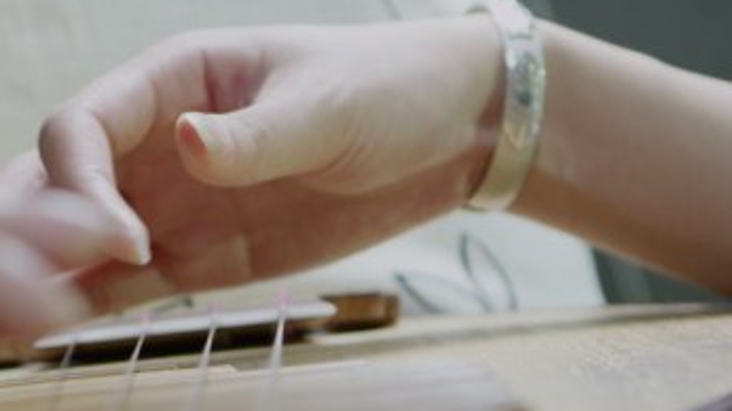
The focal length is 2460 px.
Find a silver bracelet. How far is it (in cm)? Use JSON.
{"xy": [515, 104], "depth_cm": 69.1}
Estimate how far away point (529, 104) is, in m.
0.690
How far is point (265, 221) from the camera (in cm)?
71.2
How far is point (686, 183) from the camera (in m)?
0.695
